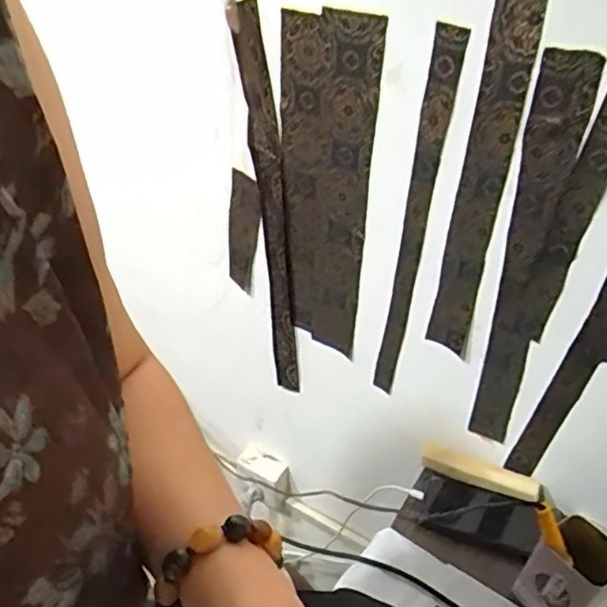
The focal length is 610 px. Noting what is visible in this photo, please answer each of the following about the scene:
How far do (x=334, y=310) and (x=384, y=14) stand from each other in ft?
1.131

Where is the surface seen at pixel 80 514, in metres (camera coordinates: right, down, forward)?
(-0.085, 0.080, 0.222)

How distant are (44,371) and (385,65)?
0.493m

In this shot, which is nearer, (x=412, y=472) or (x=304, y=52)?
(x=304, y=52)

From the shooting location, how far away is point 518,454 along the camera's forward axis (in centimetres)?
75.3

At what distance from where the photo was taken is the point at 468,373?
740 millimetres

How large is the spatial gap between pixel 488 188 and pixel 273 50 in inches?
10.28

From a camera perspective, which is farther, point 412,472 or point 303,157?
point 412,472

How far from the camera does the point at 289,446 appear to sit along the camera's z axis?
3.289ft

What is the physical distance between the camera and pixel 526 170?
0.588m

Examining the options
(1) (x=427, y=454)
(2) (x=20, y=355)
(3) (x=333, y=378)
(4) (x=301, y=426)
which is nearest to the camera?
(2) (x=20, y=355)

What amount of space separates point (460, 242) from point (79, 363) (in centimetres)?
49.5

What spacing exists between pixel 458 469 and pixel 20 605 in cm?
65.3

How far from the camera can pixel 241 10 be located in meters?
0.671

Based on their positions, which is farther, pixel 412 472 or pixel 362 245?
pixel 412 472

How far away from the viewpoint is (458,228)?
2.149 ft

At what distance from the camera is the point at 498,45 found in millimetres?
549

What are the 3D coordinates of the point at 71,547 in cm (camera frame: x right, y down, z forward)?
(-8.7, 9.1, 21.7)

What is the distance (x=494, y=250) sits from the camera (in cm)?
64.7

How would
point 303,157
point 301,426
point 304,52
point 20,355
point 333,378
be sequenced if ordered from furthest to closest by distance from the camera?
point 301,426
point 333,378
point 303,157
point 304,52
point 20,355

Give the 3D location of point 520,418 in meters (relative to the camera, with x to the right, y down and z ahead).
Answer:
(0.259, 0.140, 0.730)

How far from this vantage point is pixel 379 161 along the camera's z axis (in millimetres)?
669

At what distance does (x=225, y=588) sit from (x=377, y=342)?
0.545 metres
